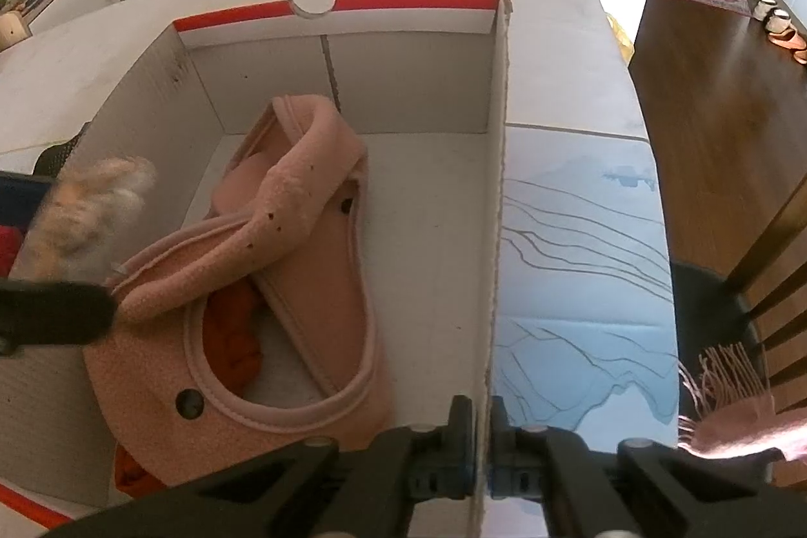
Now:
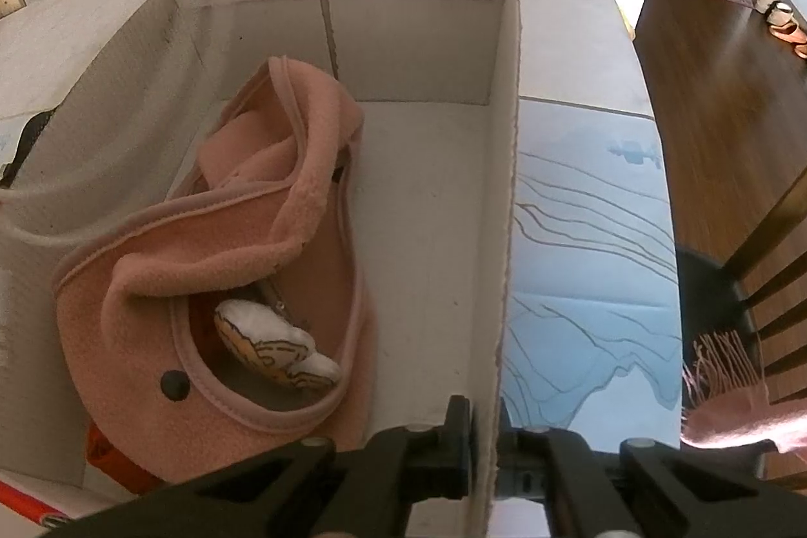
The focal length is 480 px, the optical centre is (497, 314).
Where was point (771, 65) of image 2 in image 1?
[772, 74]
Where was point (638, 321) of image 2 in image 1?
[635, 340]
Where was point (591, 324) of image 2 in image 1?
[589, 345]
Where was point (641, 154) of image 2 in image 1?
[635, 177]
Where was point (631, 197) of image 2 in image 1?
[626, 220]
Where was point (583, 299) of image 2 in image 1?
[581, 321]
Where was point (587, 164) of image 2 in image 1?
[583, 189]
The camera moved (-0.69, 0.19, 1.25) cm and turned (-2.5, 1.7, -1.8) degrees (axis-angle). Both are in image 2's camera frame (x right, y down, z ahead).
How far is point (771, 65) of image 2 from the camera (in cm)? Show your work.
Same point in image 1: (772, 74)
Lens distortion: too large to triangulate
Depth ~ 182.5 cm
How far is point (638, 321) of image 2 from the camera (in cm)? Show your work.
Same point in image 1: (635, 340)
Lens distortion: small
Without the rotation = (635, 340) rotated by (2.5, -1.7, 1.8) degrees = (619, 323)
Shift in x = 619 - 638 = -19 px
Pixels from centre = 619 - 497 = 122 px
Depth = (focal length * move right - pixels from centre * move ahead) / shift = (480 * (-0.69) - 122 * 1.25) / (-19) = (-331.2 - 152.5) / (-19) = -483.7 / (-19) = 25.5 cm
